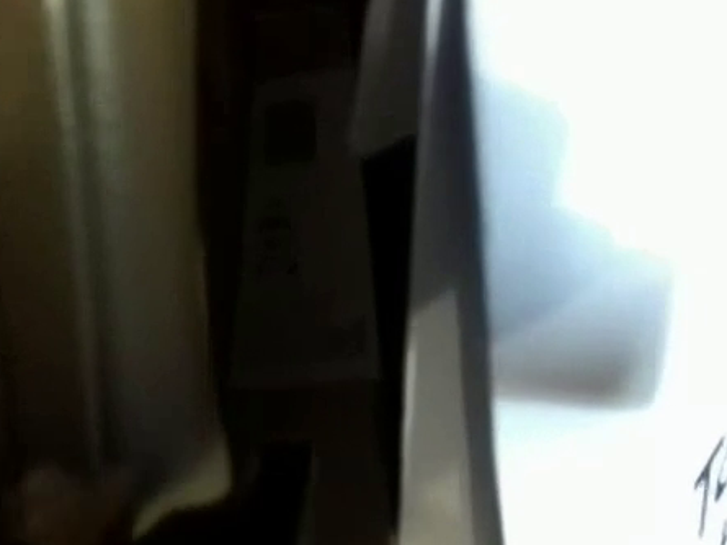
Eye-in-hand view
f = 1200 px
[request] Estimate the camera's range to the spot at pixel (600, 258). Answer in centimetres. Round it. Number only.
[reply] 16
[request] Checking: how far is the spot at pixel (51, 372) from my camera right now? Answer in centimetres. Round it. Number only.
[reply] 11
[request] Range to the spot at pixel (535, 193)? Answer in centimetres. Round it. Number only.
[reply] 14
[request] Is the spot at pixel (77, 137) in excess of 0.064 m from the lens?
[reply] Yep.
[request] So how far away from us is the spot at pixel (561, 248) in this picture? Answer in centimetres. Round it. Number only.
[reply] 15
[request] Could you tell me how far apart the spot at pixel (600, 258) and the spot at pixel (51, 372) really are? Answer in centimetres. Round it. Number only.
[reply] 8
